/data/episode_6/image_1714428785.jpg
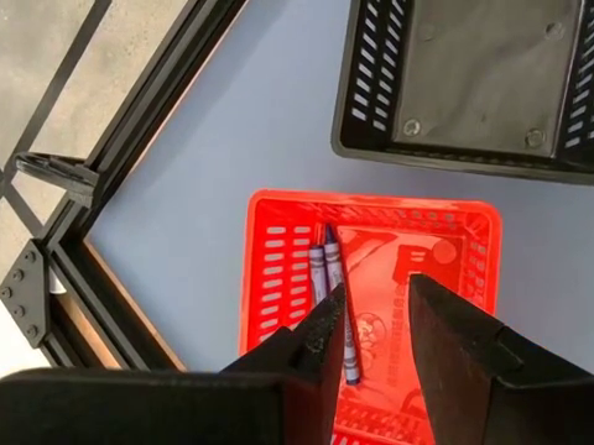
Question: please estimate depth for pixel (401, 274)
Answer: 8.7 in.

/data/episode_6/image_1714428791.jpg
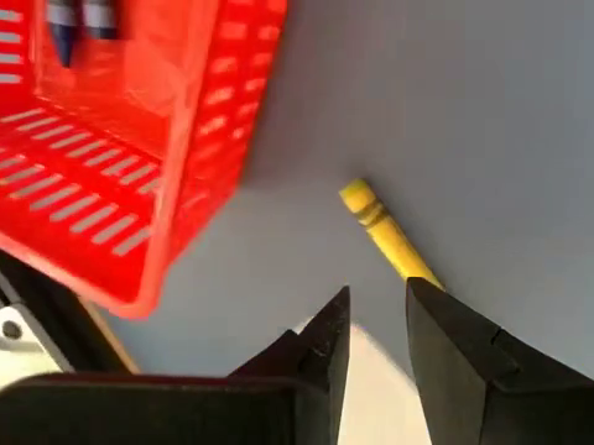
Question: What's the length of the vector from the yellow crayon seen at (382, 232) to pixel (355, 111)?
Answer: 1.5 in.

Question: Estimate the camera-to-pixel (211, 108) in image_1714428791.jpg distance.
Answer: 3.5 in.

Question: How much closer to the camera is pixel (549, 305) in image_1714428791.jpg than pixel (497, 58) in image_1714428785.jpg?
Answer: 3.0 in.

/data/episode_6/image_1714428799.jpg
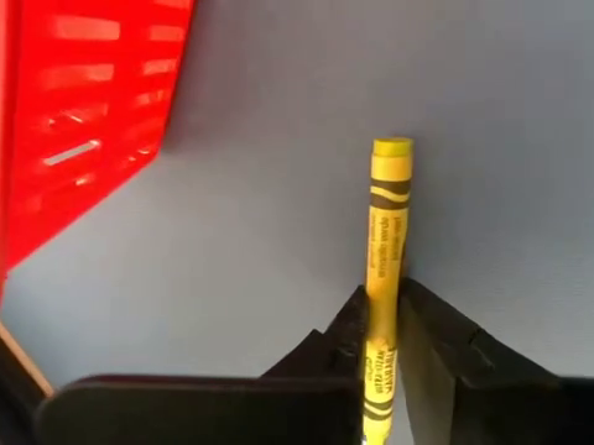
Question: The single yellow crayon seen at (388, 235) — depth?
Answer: 3.6 in.

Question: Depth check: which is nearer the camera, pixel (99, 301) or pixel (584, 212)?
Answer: Pixel (584, 212).

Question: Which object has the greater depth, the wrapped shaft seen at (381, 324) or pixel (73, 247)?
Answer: Pixel (73, 247).

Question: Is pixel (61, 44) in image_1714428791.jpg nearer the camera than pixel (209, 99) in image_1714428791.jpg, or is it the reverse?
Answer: Pixel (209, 99) in image_1714428791.jpg.

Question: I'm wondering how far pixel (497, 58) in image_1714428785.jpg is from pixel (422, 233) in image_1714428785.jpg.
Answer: 3.9 in.

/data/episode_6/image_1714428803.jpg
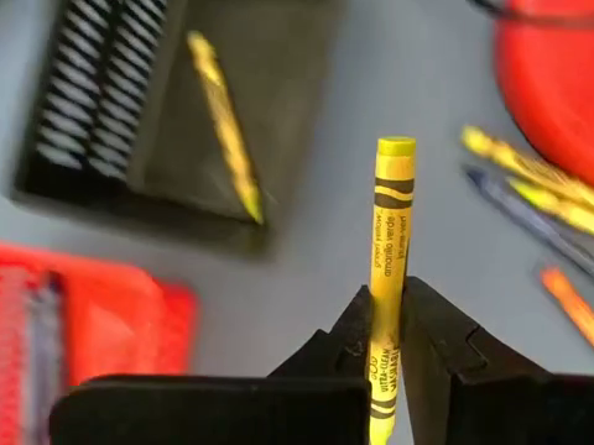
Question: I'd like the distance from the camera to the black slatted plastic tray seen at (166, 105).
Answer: 8.2 in.

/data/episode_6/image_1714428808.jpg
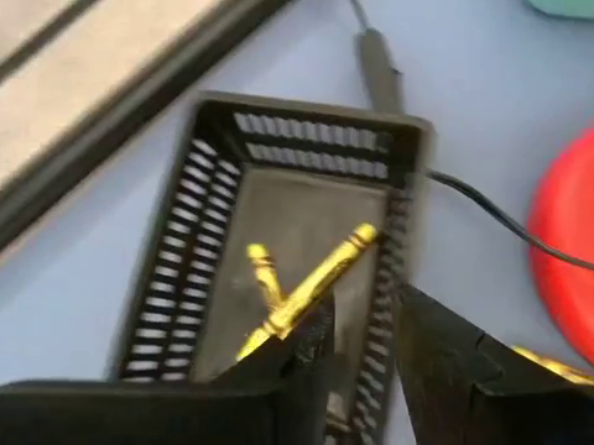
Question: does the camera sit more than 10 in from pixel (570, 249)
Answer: No.

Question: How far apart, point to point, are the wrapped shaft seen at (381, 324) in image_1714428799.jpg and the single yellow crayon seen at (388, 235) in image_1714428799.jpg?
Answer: 0.9 in.

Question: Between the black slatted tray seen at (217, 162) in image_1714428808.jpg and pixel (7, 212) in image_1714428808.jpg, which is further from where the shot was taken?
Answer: Pixel (7, 212) in image_1714428808.jpg.

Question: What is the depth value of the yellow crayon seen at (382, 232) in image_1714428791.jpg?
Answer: 4.9 in.

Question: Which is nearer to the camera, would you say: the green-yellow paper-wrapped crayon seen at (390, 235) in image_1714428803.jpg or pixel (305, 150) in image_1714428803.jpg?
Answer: The green-yellow paper-wrapped crayon seen at (390, 235) in image_1714428803.jpg.

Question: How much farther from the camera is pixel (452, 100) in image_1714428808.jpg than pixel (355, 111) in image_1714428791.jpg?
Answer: 3.9 in.

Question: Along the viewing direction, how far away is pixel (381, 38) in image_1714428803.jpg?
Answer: 7.5 in.

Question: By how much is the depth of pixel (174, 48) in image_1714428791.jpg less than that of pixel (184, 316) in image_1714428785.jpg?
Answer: 6.1 in.

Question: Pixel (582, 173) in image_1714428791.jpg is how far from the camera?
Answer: 4.1 in.

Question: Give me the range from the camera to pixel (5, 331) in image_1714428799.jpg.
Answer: 6.4 in.

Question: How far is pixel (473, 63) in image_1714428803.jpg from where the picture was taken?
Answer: 7.0 in.

